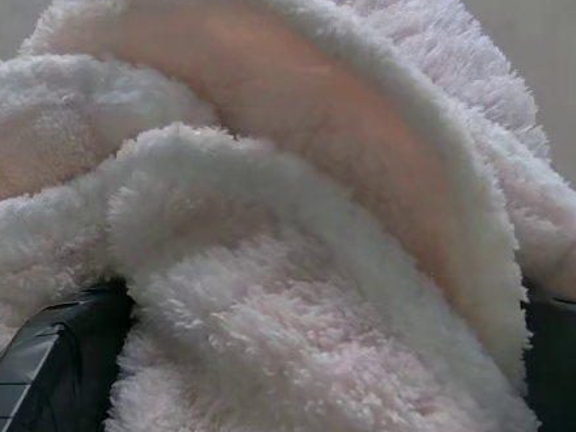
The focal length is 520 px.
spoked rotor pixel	spoked rotor not found
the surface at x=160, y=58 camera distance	9.1 cm
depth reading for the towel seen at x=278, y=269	7.4 cm
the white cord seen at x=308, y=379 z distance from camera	white cord not visible
